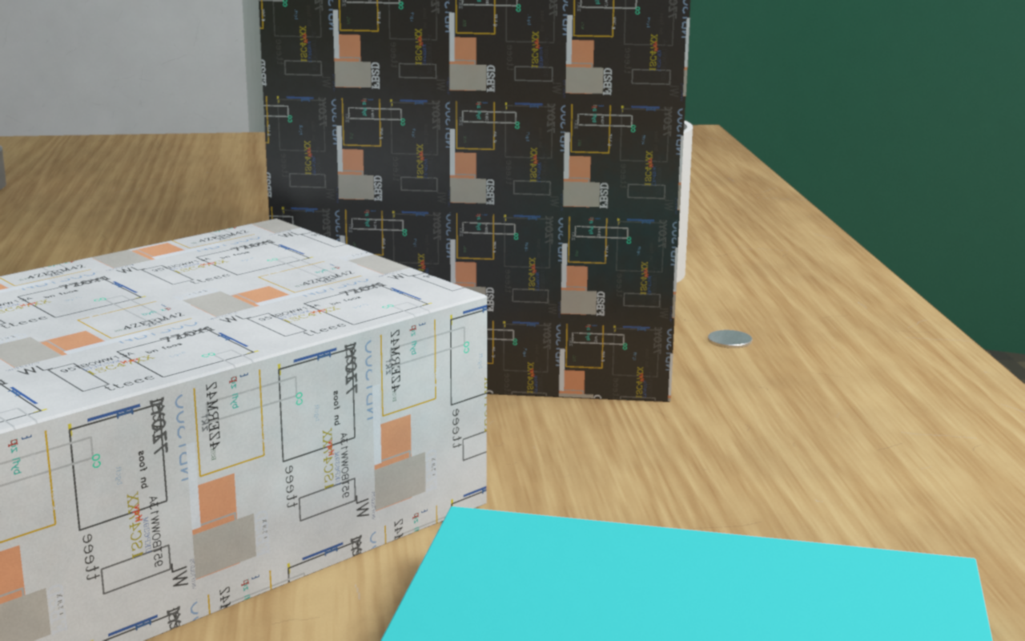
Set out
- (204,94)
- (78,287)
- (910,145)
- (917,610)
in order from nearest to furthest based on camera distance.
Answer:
(917,610) < (78,287) < (204,94) < (910,145)

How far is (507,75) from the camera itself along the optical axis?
2.206 feet

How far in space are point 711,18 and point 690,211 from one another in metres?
2.47

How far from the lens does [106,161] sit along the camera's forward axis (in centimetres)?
118.0

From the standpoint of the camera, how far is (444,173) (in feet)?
2.27

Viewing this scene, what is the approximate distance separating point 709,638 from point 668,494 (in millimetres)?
153

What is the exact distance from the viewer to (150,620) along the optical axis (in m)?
0.51

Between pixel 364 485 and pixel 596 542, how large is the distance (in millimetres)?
95

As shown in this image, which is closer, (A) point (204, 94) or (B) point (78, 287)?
(B) point (78, 287)

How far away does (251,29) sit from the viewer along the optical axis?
2.16 m

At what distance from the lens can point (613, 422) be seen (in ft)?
2.28

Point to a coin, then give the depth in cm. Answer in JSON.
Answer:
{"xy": [729, 339], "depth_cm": 79.9}

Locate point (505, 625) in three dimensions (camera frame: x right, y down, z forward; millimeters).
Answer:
(-2, 100, 480)

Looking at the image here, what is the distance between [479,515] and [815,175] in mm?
3020

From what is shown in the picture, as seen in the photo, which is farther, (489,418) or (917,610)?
(489,418)

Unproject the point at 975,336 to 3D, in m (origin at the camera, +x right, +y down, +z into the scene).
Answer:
(1.095, 0.037, 3.453)

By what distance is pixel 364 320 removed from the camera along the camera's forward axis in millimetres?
553

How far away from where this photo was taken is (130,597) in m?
0.50
